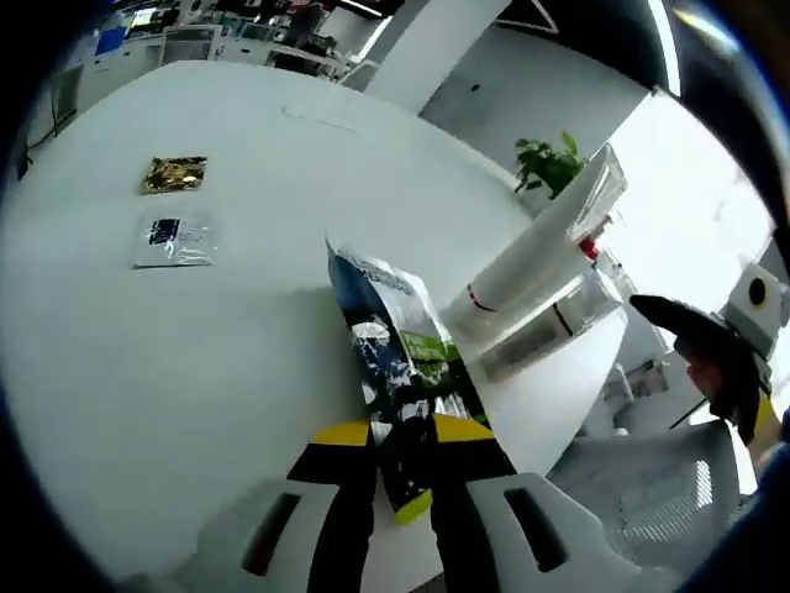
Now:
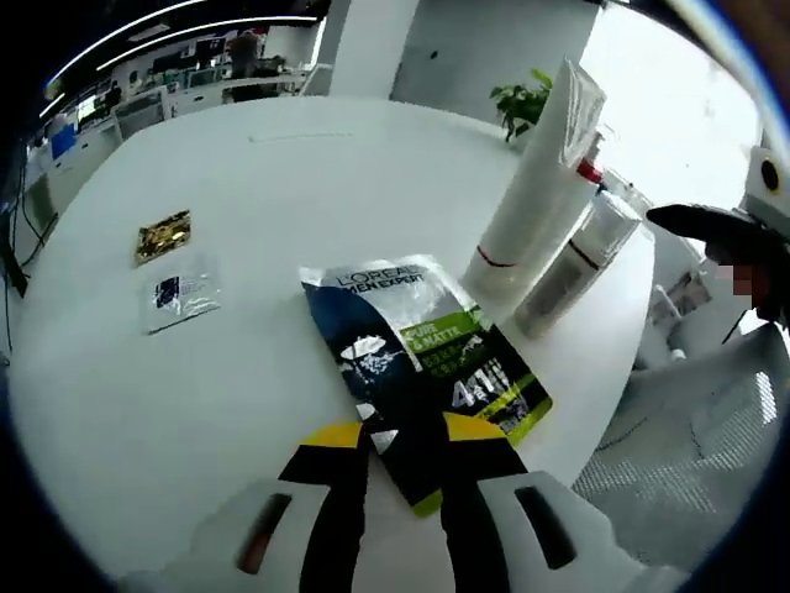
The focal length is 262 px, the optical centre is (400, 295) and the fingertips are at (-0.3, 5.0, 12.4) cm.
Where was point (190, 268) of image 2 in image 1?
[193, 216]
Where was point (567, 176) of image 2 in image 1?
[569, 247]
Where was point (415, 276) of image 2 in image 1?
[409, 291]
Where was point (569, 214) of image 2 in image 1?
[558, 280]
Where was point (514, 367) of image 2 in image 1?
[472, 404]
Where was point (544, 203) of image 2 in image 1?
[540, 265]
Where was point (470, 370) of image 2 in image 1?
[445, 392]
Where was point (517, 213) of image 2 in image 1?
[515, 267]
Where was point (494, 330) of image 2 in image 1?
[462, 366]
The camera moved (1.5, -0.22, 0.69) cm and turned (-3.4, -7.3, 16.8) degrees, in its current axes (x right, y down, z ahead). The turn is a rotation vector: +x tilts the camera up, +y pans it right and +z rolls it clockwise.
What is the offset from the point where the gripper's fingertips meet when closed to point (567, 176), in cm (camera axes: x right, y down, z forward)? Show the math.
Match in image 1: (569, 247)
Lens distortion: too large to triangulate
Depth by eye ≈ 13.3 cm
Right of the camera ≈ 11.0 cm
Down from the camera ≈ -7.9 cm
From the fingertips = (right, down, depth) - fingertips = (11.0, -7.9, 13.3) - (-0.3, 5.0, 12.4) = (11.3, -12.9, 0.9) cm
Would closing now pinch that exact spot? no
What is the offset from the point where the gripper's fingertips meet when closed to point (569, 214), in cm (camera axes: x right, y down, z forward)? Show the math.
Match in image 1: (558, 280)
Lens distortion: too large to triangulate
Depth by eye ≈ 16.4 cm
Right of the camera ≈ 13.1 cm
Down from the camera ≈ -6.3 cm
From the fingertips = (right, down, depth) - fingertips = (13.1, -6.3, 16.4) - (-0.3, 5.0, 12.4) = (13.4, -11.3, 4.0) cm
Would closing now pinch that exact spot? no
